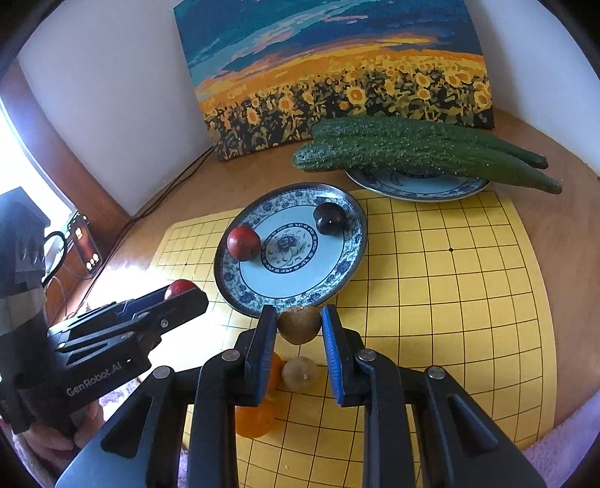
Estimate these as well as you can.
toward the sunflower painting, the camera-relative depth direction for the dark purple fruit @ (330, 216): farther
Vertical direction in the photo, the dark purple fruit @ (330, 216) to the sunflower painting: up.
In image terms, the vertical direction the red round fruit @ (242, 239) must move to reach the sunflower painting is up.
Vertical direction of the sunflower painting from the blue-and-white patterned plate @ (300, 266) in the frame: up
